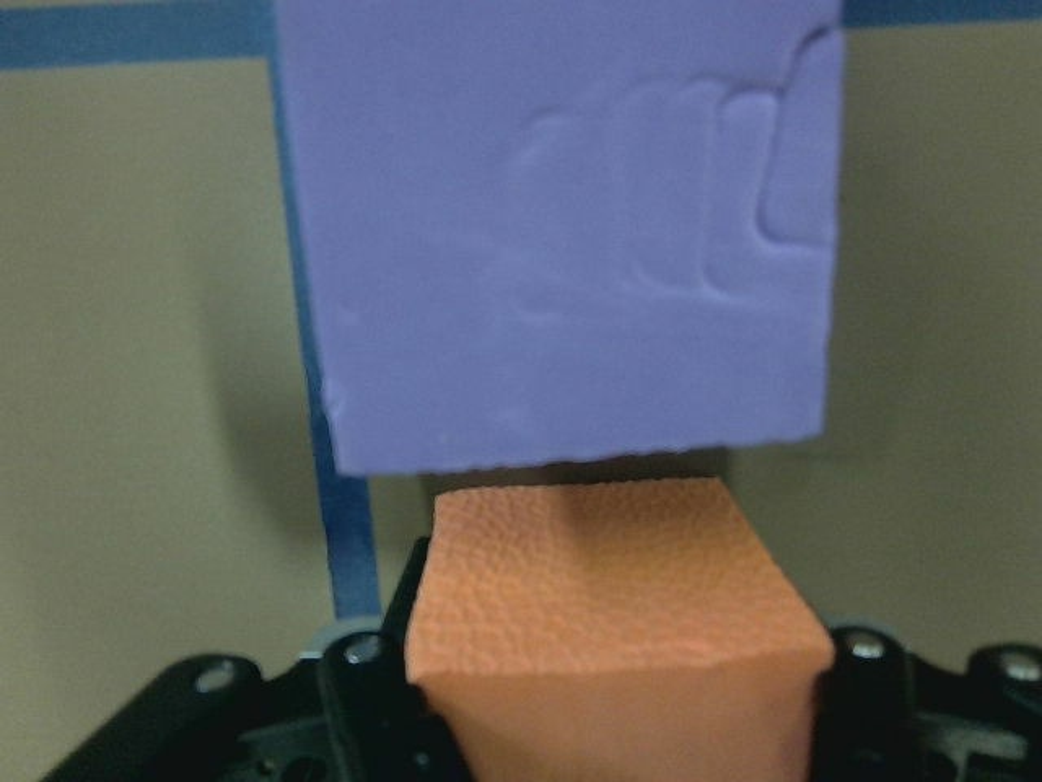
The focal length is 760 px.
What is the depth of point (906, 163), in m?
0.143
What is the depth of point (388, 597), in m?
0.161
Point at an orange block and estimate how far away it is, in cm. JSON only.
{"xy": [603, 571], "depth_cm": 12.5}
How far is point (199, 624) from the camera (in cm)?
16.1
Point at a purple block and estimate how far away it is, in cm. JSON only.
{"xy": [554, 228], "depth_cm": 8.4}
